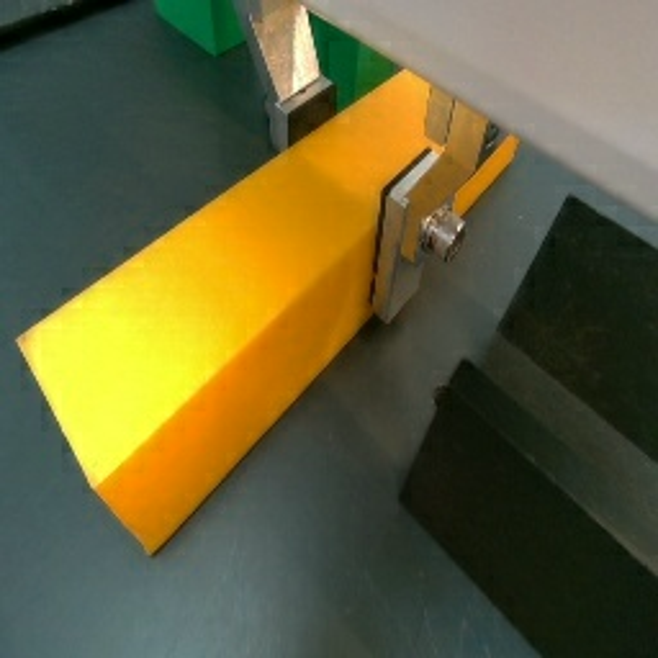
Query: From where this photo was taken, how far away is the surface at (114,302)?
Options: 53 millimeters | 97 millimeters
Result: 97 millimeters
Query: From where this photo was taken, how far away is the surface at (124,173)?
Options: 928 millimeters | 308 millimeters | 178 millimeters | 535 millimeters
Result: 178 millimeters
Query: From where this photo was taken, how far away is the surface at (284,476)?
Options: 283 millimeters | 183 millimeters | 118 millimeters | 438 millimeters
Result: 118 millimeters
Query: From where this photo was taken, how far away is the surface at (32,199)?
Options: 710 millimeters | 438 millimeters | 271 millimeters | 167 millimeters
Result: 167 millimeters
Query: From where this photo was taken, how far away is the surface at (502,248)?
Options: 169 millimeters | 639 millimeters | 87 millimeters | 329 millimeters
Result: 169 millimeters
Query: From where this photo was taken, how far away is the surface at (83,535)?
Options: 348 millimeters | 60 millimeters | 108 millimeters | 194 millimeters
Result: 108 millimeters
